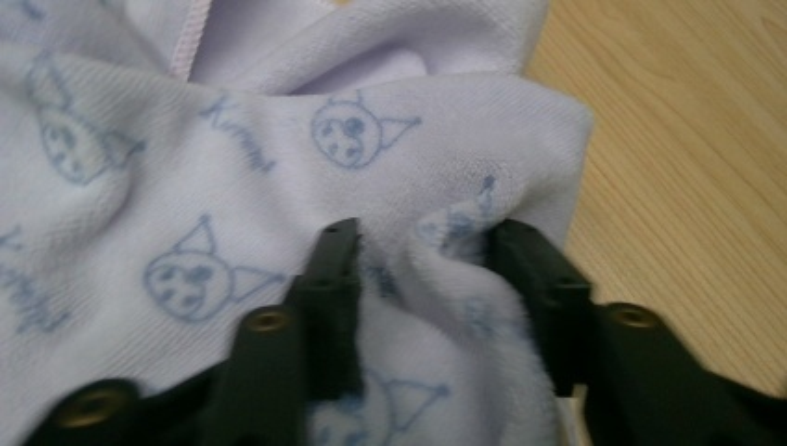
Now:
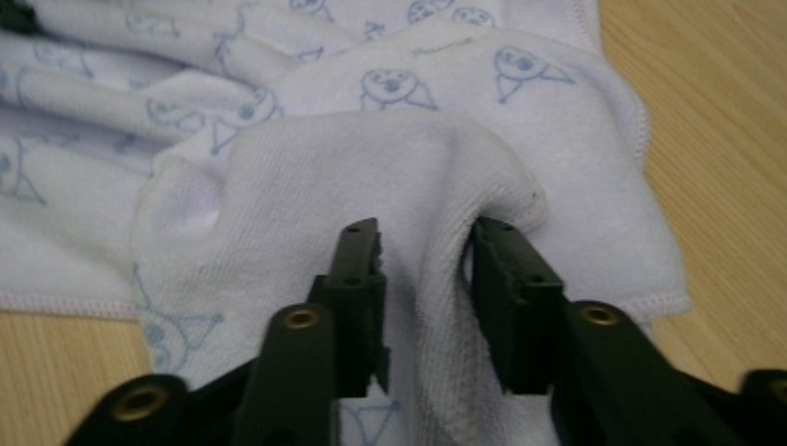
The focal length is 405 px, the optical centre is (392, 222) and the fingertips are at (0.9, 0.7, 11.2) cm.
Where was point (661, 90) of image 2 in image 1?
[658, 138]
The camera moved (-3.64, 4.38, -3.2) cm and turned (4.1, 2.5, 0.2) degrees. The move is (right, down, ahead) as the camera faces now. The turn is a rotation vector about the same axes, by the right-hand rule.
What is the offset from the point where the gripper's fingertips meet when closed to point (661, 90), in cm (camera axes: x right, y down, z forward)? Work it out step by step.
Match in image 1: (658, 138)
Lens distortion: small
With the camera's turn undone = (658, 138) rotated by (-4.1, -2.5, -0.2) degrees = (630, 169)
Shift in y = 169 - 90 = 79 px
Pixels from centre = 169 - 222 = -53 px
Depth = (focal length * move down - pixels from centre * move ahead) / shift = (405 * 4.38 - (-53) * (-3.2)) / 79 = (1773.9 - 169.6) / 79 = 1604.3 / 79 = 20.3 cm
Right of the camera = (x - centre x) * depth / focal length = (661 - 392) * 20.3 / 405 = 13.5 cm
Down from the camera = (y - centre y) * depth / focal length = (90 - 222) * 20.3 / 405 = -6.6 cm
Offset = (right, down, depth) - fingertips = (13.5, -6.6, 20.3) - (0.9, 0.7, 11.2) = (12.6, -7.3, 9.1) cm
Would the fingertips close on that exact spot? no
